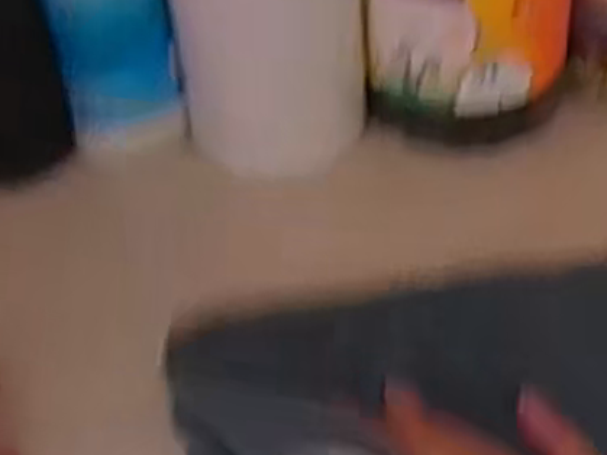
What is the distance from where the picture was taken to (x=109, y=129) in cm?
52.9

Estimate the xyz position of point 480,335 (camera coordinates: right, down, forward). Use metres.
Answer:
(0.064, 0.039, 0.396)

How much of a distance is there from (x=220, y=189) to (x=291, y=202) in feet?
0.118

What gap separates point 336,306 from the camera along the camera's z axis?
401mm

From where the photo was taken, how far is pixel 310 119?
20.26 inches

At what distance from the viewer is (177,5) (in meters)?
0.488

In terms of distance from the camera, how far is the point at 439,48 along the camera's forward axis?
0.475 meters

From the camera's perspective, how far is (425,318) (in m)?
0.401

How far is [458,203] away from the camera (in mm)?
532

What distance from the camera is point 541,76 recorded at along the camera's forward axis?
496 mm

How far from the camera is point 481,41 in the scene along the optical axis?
0.468 meters

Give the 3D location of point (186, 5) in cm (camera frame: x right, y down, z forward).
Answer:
(-5.6, -10.5, 48.9)

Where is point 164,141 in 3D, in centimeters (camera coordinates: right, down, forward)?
(-7.1, -4.4, 53.1)
